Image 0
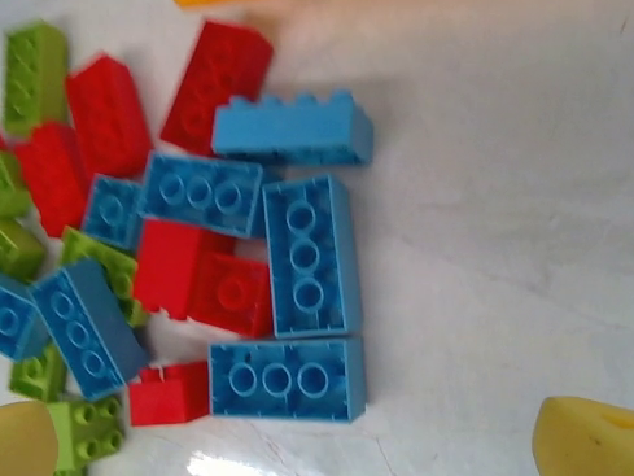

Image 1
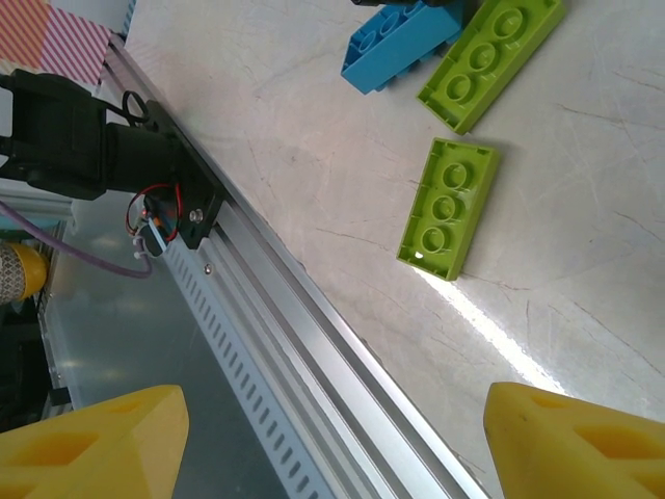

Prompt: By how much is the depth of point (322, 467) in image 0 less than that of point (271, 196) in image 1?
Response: 8.9 cm

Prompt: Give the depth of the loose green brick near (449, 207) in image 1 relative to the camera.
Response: 20.0 cm

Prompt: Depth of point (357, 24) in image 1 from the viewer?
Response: 25.5 cm

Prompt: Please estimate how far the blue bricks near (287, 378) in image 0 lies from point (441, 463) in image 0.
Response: 6.9 cm

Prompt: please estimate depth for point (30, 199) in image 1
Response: 64.7 cm

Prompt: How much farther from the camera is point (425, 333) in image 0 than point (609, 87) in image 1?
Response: 4.9 cm

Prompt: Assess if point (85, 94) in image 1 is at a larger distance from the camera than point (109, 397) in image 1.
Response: no

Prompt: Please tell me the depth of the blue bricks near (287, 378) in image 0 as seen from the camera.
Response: 21.3 cm

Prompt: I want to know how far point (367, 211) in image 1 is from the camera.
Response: 24.4 cm

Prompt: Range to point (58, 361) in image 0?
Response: 27.3 cm

